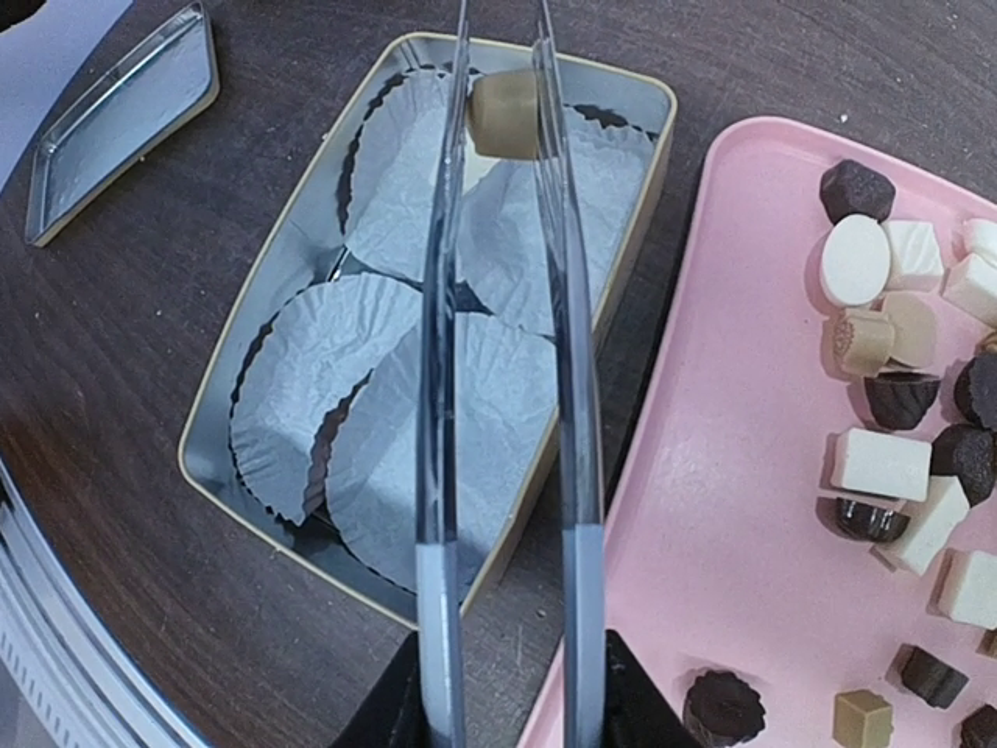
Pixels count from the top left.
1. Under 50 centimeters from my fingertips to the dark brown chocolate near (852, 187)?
yes
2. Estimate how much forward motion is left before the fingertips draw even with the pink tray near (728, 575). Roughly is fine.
Estimated 0.06 meters.
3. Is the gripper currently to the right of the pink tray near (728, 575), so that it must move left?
no
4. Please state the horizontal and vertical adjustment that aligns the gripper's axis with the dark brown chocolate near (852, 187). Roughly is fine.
Move the gripper 0.13 meters right and 0.08 meters up.
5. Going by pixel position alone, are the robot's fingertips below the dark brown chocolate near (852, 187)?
Yes.
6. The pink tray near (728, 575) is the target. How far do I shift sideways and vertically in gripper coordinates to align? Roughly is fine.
To line the gripper up with the pink tray near (728, 575) in its own frame, it should move 0.08 meters right and 0.05 meters down.
